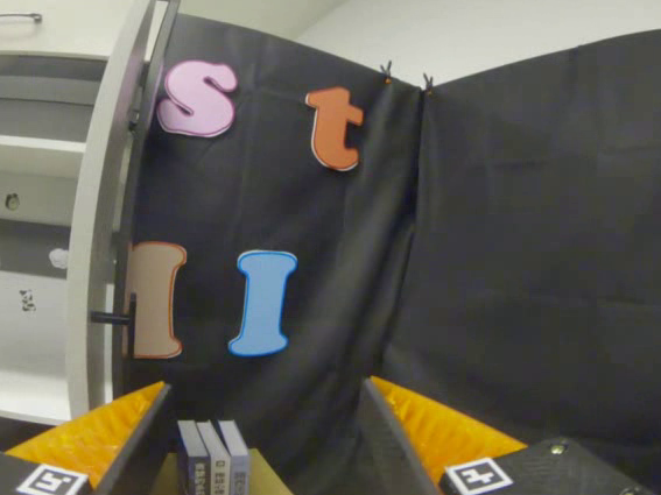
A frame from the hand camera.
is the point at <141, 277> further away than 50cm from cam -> yes
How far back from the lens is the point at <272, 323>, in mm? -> Roughly 906mm.
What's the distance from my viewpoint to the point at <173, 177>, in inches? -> 30.3in.
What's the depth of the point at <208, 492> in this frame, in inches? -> Roughly 19.9in.
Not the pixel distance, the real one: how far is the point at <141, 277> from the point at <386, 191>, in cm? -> I get 68.9cm.
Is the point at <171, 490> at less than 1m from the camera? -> yes
